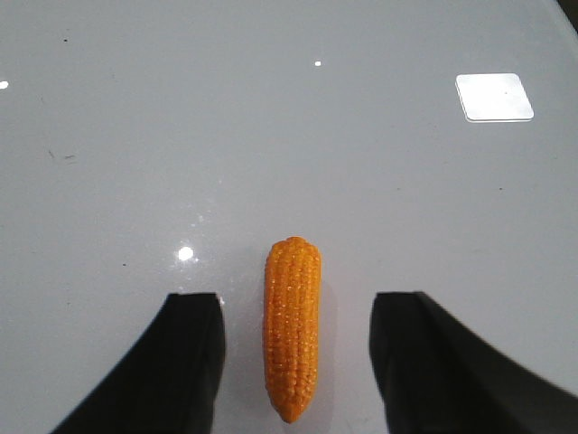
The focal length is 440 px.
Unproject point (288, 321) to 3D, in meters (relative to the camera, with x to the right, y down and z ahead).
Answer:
(0.002, 0.084, 0.325)

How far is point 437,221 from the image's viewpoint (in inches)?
16.60

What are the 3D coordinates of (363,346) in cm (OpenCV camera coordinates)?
(6.1, 11.1, 35.5)

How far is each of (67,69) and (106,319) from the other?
1.165 feet

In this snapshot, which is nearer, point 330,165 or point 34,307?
point 34,307

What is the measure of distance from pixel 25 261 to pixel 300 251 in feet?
0.833

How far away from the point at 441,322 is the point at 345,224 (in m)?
0.325

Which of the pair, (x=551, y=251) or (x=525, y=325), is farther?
(x=551, y=251)

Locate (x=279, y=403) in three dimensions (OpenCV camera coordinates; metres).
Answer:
(-0.005, 0.136, 0.308)

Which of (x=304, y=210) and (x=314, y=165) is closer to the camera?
(x=304, y=210)

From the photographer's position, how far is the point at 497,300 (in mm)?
374

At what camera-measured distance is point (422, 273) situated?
390 millimetres

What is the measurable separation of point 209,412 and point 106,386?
1.03 inches

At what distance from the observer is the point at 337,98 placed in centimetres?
52.5

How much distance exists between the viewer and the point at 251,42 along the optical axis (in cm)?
59.2

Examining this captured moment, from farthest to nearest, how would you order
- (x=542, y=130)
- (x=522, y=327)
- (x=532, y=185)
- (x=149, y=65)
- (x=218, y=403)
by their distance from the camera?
(x=149, y=65)
(x=542, y=130)
(x=532, y=185)
(x=522, y=327)
(x=218, y=403)

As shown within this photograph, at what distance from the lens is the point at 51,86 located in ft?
1.807

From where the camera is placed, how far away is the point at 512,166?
457 mm

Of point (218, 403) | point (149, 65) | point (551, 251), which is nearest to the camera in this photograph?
point (218, 403)

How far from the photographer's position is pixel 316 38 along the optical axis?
596 millimetres

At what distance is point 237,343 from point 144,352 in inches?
11.04

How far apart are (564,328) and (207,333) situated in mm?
363

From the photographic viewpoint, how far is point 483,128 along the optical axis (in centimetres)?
48.9
